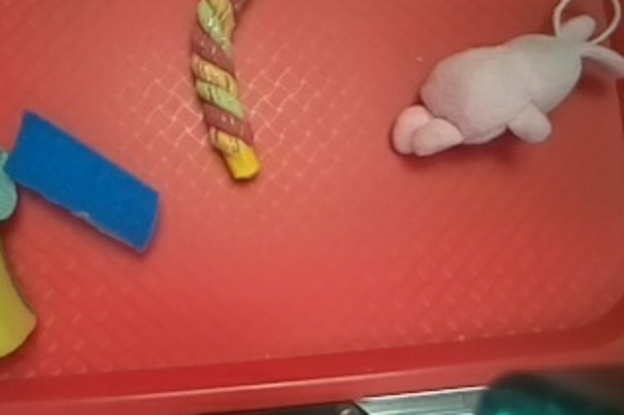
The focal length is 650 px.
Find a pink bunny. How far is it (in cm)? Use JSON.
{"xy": [496, 93], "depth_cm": 28.9}
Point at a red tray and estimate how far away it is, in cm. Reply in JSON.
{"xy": [427, 271], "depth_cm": 31.3}
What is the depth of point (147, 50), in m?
0.32
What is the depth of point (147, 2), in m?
0.32
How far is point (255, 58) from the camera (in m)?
0.32
